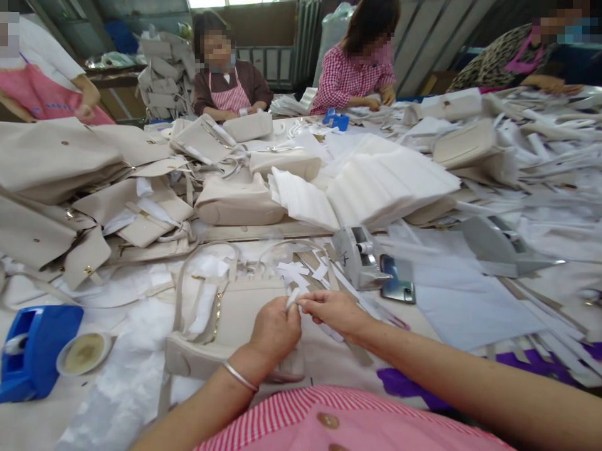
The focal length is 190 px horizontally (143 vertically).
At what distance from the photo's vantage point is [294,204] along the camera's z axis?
0.541m

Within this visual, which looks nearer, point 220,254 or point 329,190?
point 220,254

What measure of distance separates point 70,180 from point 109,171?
97 mm

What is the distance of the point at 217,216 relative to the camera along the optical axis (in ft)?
1.848

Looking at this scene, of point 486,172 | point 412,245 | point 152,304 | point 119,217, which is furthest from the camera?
point 486,172

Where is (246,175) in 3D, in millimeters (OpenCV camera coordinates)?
(-241, -294, 828)

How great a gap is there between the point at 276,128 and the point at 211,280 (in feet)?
4.032

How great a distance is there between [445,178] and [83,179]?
0.949m

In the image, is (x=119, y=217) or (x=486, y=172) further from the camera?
(x=486, y=172)

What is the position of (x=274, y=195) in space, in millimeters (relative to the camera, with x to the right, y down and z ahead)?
(-79, -119, 571)

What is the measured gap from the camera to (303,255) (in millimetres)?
595

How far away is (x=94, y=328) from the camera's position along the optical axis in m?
0.383

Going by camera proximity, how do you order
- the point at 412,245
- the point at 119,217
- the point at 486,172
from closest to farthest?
the point at 119,217 < the point at 412,245 < the point at 486,172

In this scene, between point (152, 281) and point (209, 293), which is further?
point (152, 281)

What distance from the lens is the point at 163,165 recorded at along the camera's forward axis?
530 mm

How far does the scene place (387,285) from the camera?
0.559 m

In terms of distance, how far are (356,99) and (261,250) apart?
1352mm

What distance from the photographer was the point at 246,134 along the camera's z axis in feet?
3.426

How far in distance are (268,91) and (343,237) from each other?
136.8cm

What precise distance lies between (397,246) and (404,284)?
15.2 centimetres

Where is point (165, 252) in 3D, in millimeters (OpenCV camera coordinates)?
(-370, 98, 468)

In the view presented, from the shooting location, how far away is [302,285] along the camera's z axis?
20.69 inches

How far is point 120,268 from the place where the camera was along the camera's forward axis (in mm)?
499
